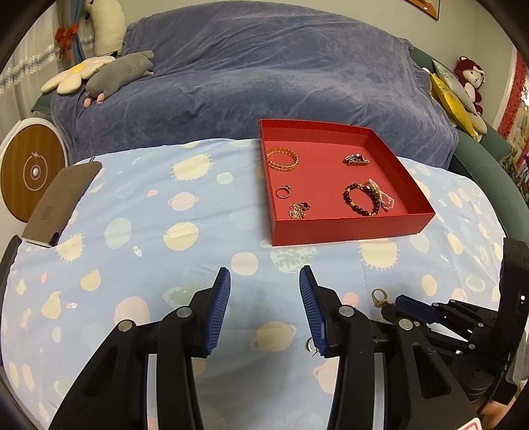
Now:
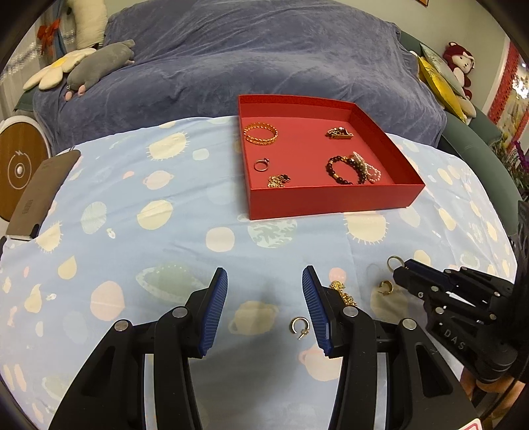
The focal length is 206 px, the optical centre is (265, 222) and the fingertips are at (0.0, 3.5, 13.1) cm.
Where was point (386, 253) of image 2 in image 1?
[395, 280]
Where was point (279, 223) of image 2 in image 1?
[300, 250]
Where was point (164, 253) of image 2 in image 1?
[190, 274]
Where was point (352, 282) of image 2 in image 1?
[364, 305]
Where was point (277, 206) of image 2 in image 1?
[299, 235]
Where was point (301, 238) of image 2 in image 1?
[319, 264]
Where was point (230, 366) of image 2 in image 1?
[248, 379]
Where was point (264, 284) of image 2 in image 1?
[283, 306]
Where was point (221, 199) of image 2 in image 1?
[245, 225]
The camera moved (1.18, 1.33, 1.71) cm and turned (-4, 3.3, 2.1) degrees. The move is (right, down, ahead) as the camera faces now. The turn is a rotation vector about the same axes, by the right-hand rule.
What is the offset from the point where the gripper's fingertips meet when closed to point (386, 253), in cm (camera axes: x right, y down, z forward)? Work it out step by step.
Same point in image 1: (395, 280)
Lens distortion: too large to triangulate
Estimated depth ≈ 21.4 cm
Right of the camera ≈ 14.4 cm
Down from the camera ≈ 3.8 cm
Offset = (right, down, depth) - fingertips = (14.4, 3.8, 21.4) - (0.0, 3.5, 13.1) = (14.4, 0.3, 8.3) cm
Would the fingertips close on that exact spot? no
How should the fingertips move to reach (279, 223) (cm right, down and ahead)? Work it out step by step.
Same point in image 1: (300, 250)
Lens distortion: too large to triangulate
Estimated depth ≈ 22.4 cm
Right of the camera = (x - centre x) · depth / focal length = (279 - 265) · 22.4 / 206 = 1.5 cm
Down from the camera = (y - centre y) · depth / focal length = (223 - 222) · 22.4 / 206 = 0.1 cm
Offset = (right, down, depth) - fingertips = (1.5, 0.1, 22.4) - (0.0, 3.5, 13.1) = (1.5, -3.4, 9.3) cm
Would the fingertips close on that exact spot? no
